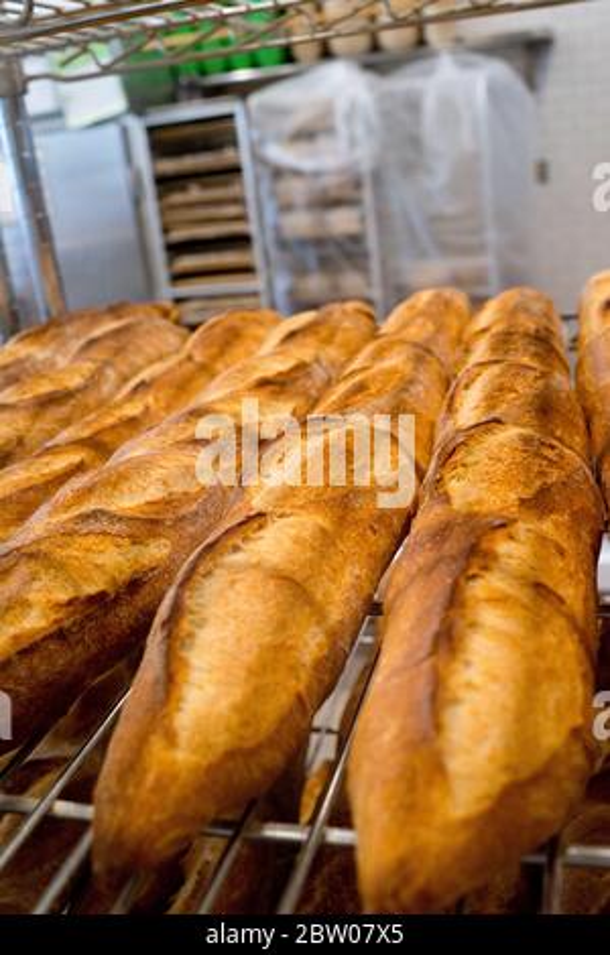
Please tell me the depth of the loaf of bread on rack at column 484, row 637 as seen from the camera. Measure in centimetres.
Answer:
56.5
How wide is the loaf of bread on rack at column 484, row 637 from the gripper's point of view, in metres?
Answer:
0.085
